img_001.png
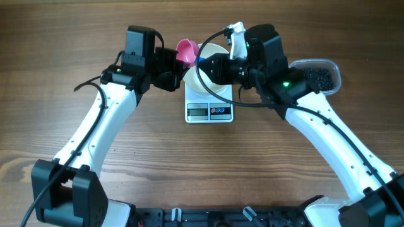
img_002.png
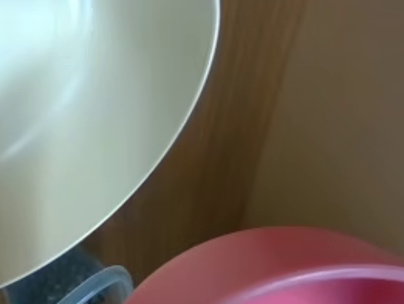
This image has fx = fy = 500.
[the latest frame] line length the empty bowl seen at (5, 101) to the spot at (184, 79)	0.087 m
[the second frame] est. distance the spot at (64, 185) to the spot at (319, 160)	0.450 m
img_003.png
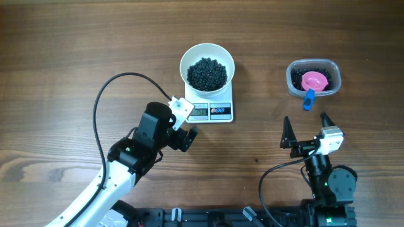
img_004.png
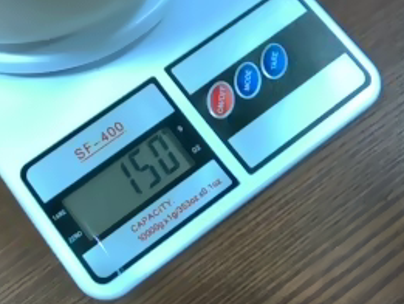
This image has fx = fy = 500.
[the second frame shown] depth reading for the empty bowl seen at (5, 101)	0.234 m
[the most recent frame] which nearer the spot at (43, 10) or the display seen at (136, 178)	the spot at (43, 10)
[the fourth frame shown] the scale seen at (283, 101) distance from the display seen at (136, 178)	0.068 m
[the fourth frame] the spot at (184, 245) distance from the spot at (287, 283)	0.046 m
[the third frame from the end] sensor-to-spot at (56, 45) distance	0.234 m
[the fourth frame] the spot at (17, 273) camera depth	0.195 m
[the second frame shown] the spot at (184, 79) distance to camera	0.233 m
